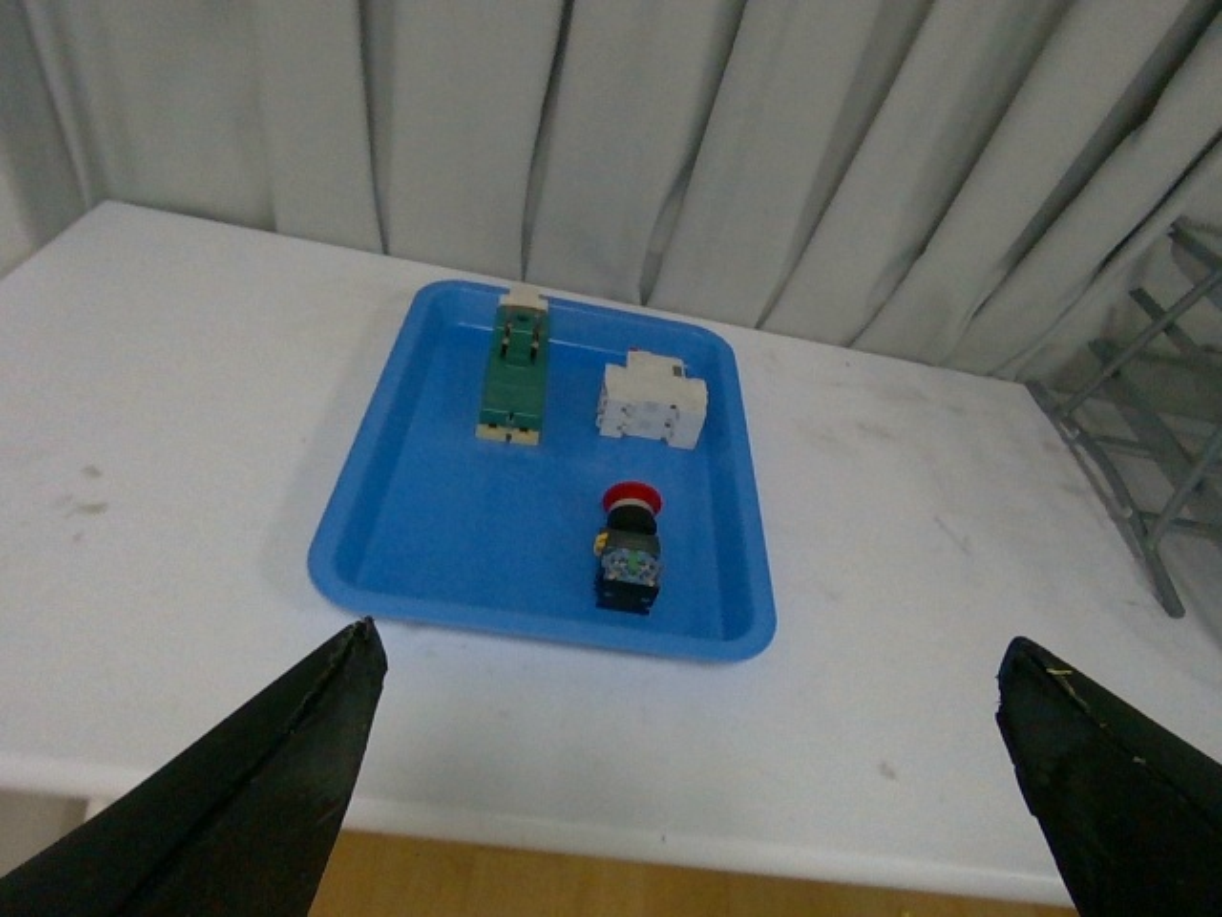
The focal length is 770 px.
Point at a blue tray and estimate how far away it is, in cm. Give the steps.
Pixel: (400, 547)
Edge pixels: (355, 439), (757, 497)
Size in the image = √((757 - 355)² + (497 - 439)²) = 406 px
Actual size ≈ 26.0 cm
Depth = focal length · actual size / size in the image = 770 · 26.0 / 406 = 49.3 cm
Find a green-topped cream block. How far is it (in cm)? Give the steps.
Pixel: (512, 362)
Edge pixels: (488, 363), (545, 372)
Size in the image = √((545 - 488)² + (372 - 363)²) = 58 px
Actual size ≈ 4.1 cm
Depth = focal length · actual size / size in the image = 770 · 4.1 / 58 = 54.4 cm
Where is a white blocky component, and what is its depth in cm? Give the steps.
Pixel: (653, 398)
Edge pixels: (602, 390), (706, 407)
Size in the image = √((706 - 602)² + (407 - 390)²) = 105 px
Actual size ≈ 7.6 cm
Depth = focal length · actual size / size in the image = 770 · 7.6 / 105 = 55.7 cm
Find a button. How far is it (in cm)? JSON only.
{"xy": [629, 551], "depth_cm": 44.8}
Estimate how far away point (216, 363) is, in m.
0.53
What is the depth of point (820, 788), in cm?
40.1
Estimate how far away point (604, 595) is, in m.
0.44
